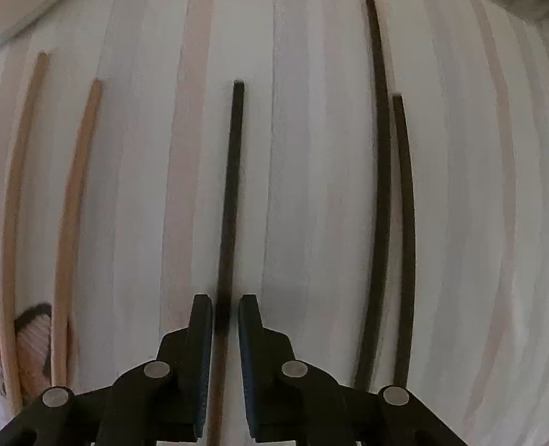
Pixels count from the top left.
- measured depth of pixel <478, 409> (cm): 15
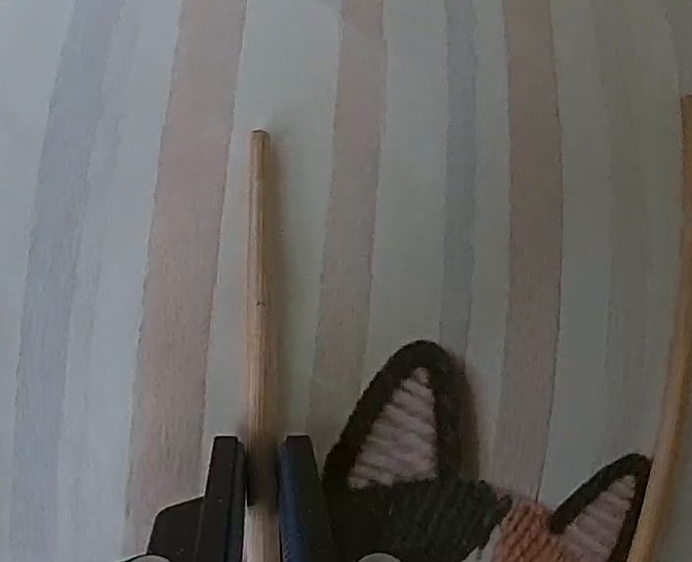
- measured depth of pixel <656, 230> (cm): 17
